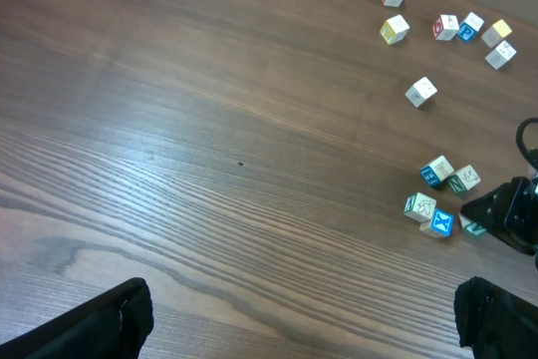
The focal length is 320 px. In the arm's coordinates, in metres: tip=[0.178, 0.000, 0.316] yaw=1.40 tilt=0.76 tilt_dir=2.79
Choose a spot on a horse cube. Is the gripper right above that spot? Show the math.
Horse cube: at (438, 170)
Spot straight below the gripper: (262, 280)
Gap right in the picture ≈ 0.241 m
Gap up in the picture ≈ 0.154 m
Picture right, in the arm's axes = (cos(yaw), sin(yaw)) = (cos(1.40), sin(1.40)) = (0.170, 0.985)
Picture up, in the arm's axes = (-sin(yaw), cos(yaw)) = (-0.985, 0.170)
Move = gap right * picture right + gap up * picture up = 0.241 * (0.170, 0.985) + 0.154 * (-0.985, 0.170) = (-0.111, 0.264) m
New position = tip + move = (0.178, 0.000) + (-0.111, 0.264) = (0.067, 0.264) m
Distance to move = sqrt((-0.111)^2 + 0.264^2) = 0.286 m
Lined up (within 0.02 m)? 0.286 >= 0.02, so no
